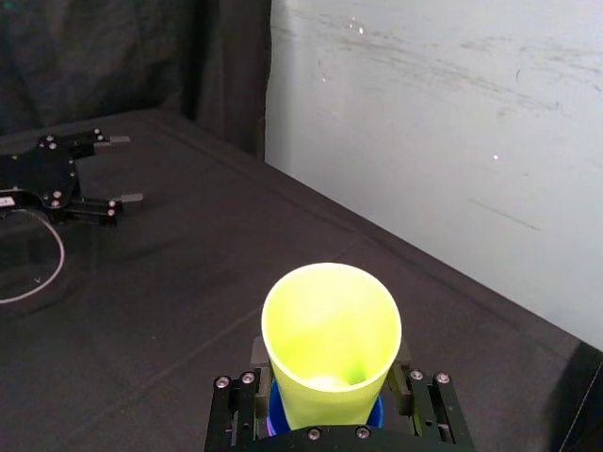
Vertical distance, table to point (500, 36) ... 20.9 centimetres
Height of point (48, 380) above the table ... 0.0 centimetres
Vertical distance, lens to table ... 28.9 centimetres
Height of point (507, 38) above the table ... 20.8 centimetres
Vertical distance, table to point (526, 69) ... 17.5 centimetres
